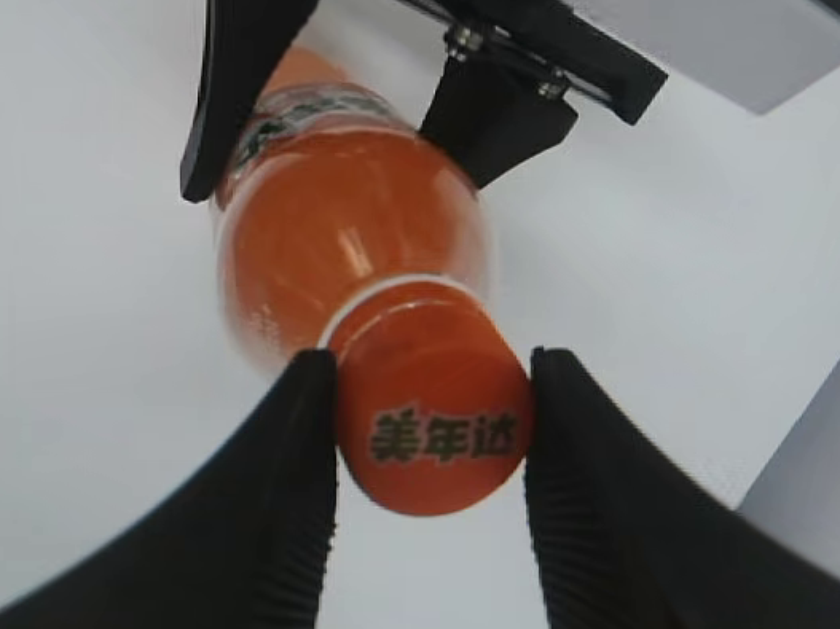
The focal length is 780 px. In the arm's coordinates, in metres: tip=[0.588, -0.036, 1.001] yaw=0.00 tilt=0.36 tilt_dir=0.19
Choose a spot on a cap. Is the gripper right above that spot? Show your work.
Cap: pixel (432, 430)
Spot straight below the gripper: (436, 415)
Offset right in the image ≈ -0.005 m
Offset up in the image ≈ 0.005 m
Image right, in the arm's axes = (cos(yaw), sin(yaw)) = (cos(0.00), sin(0.00)) = (1.000, 0.000)
Image up, in the arm's axes = (-sin(yaw), cos(yaw)) = (0.000, 1.000)
Move = offset right · image right + offset up · image up = -0.005 · (1.000, 0.000) + 0.005 · (0.000, 1.000) = (-0.005, 0.005) m
New position = tip + move = (0.588, -0.036) + (-0.005, 0.005) = (0.583, -0.031) m
Length of the move = √((-0.005)² + 0.005²) = 0.007 m
Lined up (within 0.02 m)? 0.007 < 0.02, so yes
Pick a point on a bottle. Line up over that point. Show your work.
Bottle: pixel (338, 234)
Spot straight below the gripper: (436, 415)
Offset right in the image ≈ -0.005 m
Offset up in the image ≈ 0.018 m
Image right, in the arm's axes = (cos(yaw), sin(yaw)) = (cos(0.00), sin(0.00)) = (1.000, 0.000)
Image up, in the arm's axes = (-sin(yaw), cos(yaw)) = (0.000, 1.000)
Move = offset right · image right + offset up · image up = -0.005 · (1.000, 0.000) + 0.018 · (0.000, 1.000) = (-0.005, 0.018) m
New position = tip + move = (0.588, -0.036) + (-0.005, 0.018) = (0.583, -0.018) m
Length of the move = √((-0.005)² + 0.018²) = 0.019 m
Lined up already (within 0.02 m)? 0.019 < 0.02, so yes
